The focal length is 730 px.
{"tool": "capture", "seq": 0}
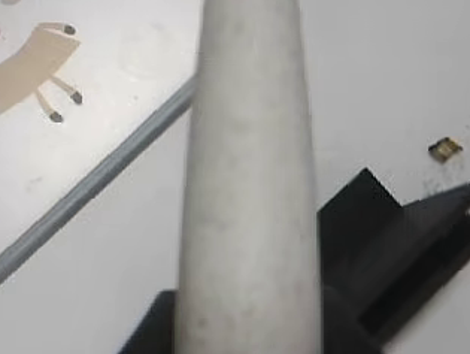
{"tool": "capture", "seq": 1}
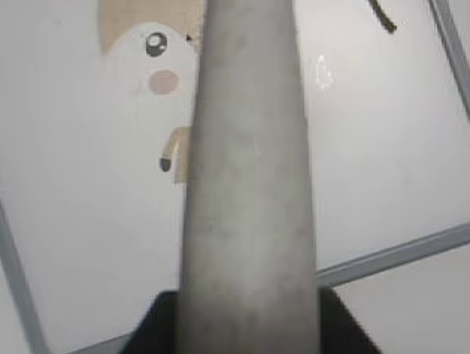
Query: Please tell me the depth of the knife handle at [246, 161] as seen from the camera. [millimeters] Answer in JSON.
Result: {"value_mm": 95}
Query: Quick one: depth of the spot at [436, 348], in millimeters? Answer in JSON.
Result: {"value_mm": 329}
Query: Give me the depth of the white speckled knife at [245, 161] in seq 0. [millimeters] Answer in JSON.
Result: {"value_mm": 93}
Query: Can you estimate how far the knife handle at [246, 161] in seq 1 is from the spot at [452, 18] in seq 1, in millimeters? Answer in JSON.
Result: {"value_mm": 268}
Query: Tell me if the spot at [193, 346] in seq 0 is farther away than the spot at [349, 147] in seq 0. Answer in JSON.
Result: {"value": false}
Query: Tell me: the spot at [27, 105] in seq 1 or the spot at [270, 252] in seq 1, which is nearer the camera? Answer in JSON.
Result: {"value": "spot at [270, 252] in seq 1"}
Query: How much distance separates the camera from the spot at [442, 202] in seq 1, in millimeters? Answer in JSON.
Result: {"value_mm": 328}
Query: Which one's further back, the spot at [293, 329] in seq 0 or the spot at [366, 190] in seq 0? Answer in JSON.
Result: {"value": "spot at [366, 190] in seq 0"}
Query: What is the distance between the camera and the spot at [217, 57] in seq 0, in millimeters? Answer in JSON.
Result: {"value_mm": 104}
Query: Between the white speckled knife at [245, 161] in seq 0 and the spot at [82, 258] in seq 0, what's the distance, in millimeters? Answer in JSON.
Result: {"value_mm": 333}
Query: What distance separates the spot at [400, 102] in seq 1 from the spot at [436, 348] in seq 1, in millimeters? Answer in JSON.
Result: {"value_mm": 113}
